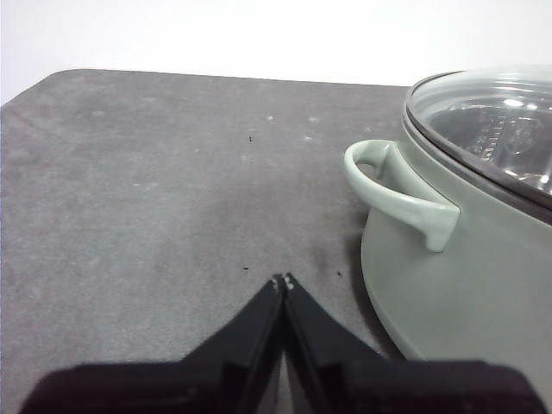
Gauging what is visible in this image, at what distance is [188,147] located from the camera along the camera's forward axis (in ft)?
1.56

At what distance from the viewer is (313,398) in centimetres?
7.8

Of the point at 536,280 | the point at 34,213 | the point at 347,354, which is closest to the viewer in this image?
the point at 347,354

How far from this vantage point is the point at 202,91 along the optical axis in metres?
0.66

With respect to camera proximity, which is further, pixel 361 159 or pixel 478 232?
pixel 361 159

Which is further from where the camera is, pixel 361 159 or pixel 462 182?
pixel 361 159

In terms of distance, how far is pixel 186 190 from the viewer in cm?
39.4

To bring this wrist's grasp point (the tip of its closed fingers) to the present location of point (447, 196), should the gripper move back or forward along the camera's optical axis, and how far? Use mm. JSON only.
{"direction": "forward", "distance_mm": 45}

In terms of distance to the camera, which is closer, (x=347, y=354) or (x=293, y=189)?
(x=347, y=354)

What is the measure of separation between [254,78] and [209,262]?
1.706 ft

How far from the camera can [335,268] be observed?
310mm

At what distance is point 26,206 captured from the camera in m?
0.35

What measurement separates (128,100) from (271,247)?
404 millimetres

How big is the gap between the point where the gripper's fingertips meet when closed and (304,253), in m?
0.19

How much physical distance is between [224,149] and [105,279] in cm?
23.5

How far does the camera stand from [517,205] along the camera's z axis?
0.15 meters

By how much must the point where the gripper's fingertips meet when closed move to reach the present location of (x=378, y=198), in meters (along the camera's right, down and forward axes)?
(0.044, -0.031, 0.049)

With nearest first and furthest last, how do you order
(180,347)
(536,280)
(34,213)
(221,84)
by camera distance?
(536,280) → (180,347) → (34,213) → (221,84)

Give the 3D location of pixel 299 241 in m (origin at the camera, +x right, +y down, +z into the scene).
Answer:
(0.015, 0.030, 0.336)

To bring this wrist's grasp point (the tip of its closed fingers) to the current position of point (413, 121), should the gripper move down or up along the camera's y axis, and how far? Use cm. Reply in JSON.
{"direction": "up", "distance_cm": 7.3}

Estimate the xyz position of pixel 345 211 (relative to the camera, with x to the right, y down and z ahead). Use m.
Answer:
(0.061, 0.004, 0.379)

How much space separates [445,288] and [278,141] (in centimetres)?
35.3

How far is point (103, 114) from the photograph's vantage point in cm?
54.6

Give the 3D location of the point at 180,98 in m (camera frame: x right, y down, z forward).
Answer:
(-0.161, -0.172, 0.622)

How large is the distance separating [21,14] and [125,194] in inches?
20.42

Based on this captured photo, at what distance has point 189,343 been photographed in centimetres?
24.5

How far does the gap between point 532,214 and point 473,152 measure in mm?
166
